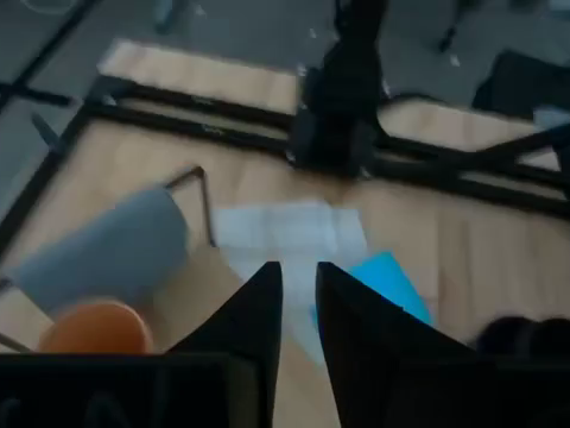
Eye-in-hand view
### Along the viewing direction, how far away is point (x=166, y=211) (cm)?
30.3 centimetres.

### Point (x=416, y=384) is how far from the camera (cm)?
5.3 centimetres.

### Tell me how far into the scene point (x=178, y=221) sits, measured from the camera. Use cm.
31.5 centimetres.

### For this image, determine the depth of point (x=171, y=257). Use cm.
32.4 centimetres.

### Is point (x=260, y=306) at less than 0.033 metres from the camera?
Nope.

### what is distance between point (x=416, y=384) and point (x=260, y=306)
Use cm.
3.3 centimetres.

